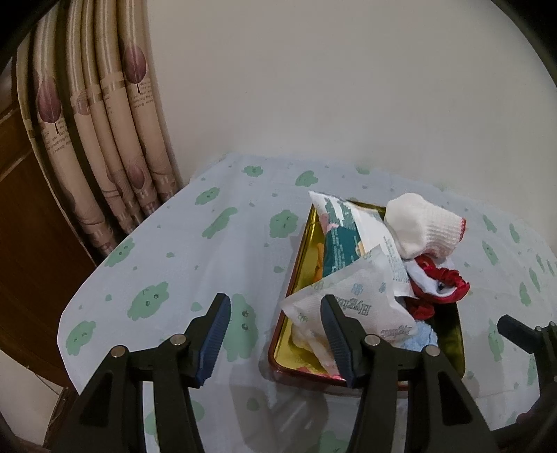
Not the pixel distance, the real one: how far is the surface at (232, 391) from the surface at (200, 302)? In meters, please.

About 0.104 m

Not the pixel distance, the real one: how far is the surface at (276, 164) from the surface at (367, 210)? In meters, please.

About 0.314 m

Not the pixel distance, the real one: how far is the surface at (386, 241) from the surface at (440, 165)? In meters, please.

About 0.378 m

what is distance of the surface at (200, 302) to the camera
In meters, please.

About 0.219 m

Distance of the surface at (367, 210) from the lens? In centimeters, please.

About 22.6 cm

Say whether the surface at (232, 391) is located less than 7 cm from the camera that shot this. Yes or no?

No

